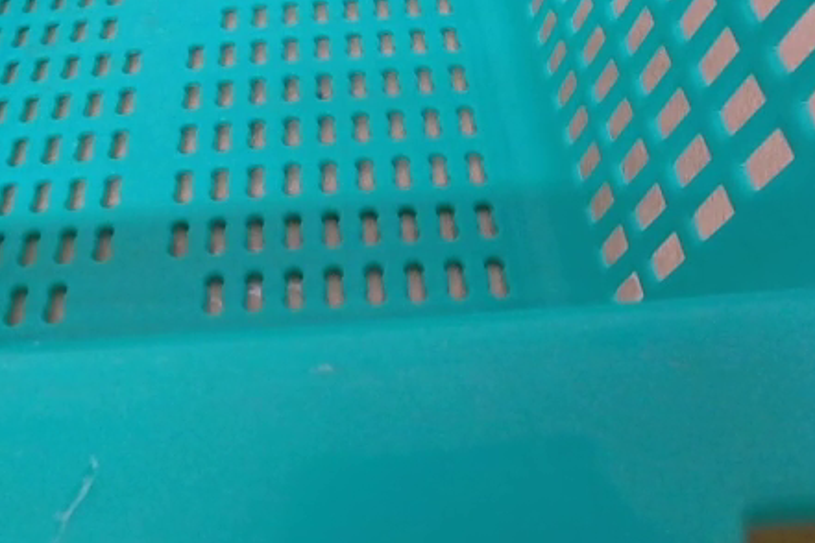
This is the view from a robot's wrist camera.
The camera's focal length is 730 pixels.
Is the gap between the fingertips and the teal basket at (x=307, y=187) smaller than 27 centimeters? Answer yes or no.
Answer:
yes
